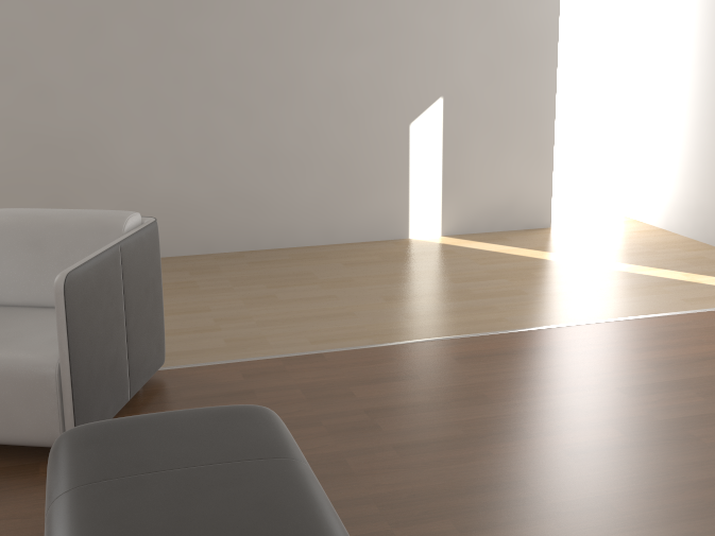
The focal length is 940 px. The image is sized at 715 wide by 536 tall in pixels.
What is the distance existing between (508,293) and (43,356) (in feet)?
8.89

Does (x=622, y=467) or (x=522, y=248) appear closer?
(x=622, y=467)

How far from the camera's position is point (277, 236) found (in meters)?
6.04

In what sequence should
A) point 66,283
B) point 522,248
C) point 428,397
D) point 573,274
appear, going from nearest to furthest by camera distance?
point 66,283 → point 428,397 → point 573,274 → point 522,248

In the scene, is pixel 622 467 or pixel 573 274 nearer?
pixel 622 467

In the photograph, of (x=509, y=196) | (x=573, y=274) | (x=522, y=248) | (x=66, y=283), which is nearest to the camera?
(x=66, y=283)

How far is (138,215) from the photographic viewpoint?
12.2 feet

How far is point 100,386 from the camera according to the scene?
3.22m

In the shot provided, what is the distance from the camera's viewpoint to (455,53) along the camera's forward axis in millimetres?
6103

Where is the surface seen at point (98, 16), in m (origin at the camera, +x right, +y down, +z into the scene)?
(-1.50, -1.46, 5.40)

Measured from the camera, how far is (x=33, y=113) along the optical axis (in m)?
5.43

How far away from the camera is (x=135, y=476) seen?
230 centimetres

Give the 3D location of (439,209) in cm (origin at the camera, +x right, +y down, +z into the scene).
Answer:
(55, -39, 634)

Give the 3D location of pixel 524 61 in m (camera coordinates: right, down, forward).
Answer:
(1.11, -1.38, 6.26)

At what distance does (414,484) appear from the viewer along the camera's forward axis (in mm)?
2988

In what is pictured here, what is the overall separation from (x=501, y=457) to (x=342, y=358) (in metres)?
1.10

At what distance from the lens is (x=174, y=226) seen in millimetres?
5834

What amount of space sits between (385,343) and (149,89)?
7.75 feet

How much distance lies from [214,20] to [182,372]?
254 cm

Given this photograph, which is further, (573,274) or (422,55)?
(422,55)

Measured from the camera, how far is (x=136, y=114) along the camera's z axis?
5.60 meters

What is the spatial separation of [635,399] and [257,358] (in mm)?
1569

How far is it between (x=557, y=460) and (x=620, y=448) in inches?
9.8
